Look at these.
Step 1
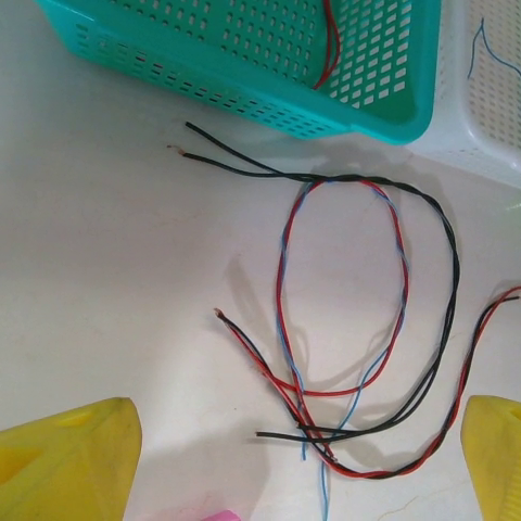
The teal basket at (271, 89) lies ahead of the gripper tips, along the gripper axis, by 174 millimeters.
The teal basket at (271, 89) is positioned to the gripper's left.
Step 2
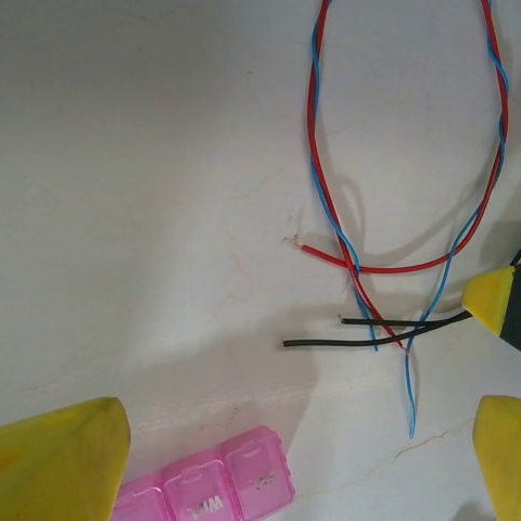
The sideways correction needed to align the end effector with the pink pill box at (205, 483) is 42 millimeters to the left.
